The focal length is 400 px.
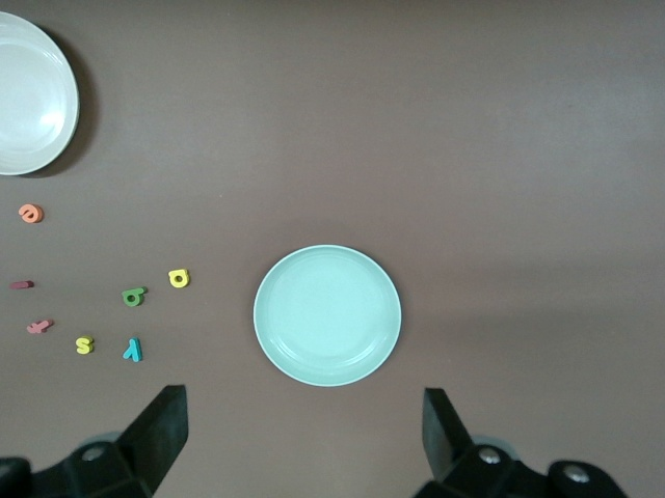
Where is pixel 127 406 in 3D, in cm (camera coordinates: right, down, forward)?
(-31.2, 23.4, 59.8)

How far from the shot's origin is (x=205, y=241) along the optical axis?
21.85 inches

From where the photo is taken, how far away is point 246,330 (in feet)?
1.88

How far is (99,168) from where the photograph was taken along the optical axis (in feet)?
1.78

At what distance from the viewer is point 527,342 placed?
1.842 ft

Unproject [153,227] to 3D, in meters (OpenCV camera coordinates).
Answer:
(-0.251, -0.032, 0.554)

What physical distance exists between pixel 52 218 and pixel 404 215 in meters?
0.49

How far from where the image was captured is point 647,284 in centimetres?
54.4

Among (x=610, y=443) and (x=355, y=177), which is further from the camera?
(x=610, y=443)

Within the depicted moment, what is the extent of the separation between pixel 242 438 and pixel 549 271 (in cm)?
50.3

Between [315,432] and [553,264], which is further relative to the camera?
[315,432]

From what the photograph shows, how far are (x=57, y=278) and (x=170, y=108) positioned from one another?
0.963 feet

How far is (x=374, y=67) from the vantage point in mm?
513

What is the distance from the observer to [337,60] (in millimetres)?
513

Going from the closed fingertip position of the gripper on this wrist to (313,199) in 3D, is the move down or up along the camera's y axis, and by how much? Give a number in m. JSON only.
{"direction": "up", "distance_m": 0.128}

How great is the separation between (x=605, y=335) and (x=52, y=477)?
0.64m

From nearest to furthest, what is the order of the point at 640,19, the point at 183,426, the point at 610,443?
the point at 183,426 < the point at 640,19 < the point at 610,443

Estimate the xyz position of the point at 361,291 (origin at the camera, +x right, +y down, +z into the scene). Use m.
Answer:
(0.036, 0.055, 0.552)

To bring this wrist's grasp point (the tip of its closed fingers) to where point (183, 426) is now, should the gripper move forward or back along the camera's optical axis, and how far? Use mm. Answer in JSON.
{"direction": "back", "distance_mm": 19}

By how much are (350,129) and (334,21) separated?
135 millimetres

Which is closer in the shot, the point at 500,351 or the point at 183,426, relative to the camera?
the point at 183,426

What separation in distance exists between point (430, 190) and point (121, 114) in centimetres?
42.4

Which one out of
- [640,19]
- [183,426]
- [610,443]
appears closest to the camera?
[183,426]

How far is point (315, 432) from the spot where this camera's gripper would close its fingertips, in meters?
0.48

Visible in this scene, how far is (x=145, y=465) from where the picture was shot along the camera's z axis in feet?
0.38

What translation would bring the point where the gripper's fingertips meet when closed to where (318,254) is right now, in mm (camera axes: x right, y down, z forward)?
(-11, -54, 376)

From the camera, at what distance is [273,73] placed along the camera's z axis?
518mm
